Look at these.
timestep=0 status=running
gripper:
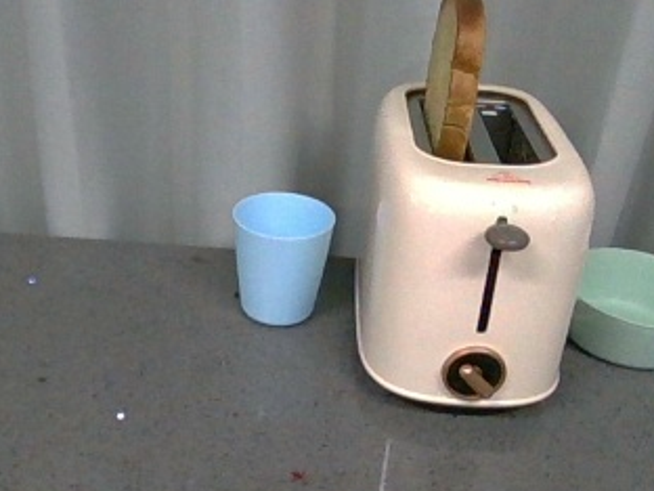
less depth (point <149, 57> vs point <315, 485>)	point <315, 485>
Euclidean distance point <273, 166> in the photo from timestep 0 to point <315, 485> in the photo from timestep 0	31.1 cm
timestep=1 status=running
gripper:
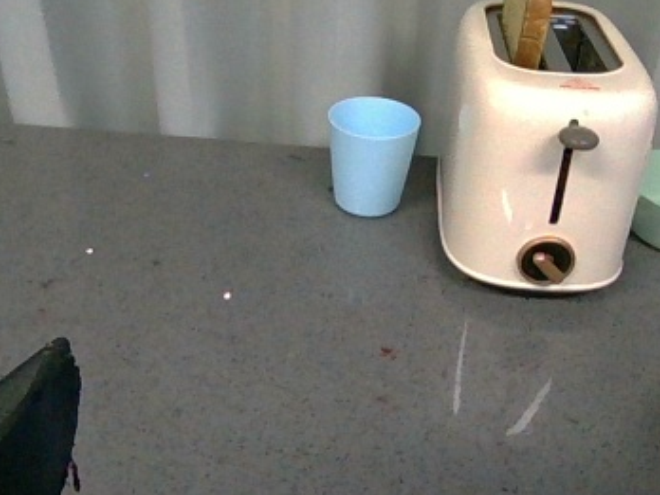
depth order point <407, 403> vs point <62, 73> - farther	point <62, 73>
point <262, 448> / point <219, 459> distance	2.6 cm
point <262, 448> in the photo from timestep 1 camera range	44.3 cm
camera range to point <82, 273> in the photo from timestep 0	69.6 cm
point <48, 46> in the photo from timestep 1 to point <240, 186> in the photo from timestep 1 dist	23.9 cm
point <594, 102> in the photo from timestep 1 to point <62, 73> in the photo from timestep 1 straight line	51.4 cm
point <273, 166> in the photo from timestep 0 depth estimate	72.2 cm
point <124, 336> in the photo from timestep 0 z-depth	61.9 cm
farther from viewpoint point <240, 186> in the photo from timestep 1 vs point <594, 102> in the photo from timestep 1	point <240, 186> in the photo from timestep 1
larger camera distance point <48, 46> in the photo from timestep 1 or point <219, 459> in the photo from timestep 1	point <48, 46> in the photo from timestep 1
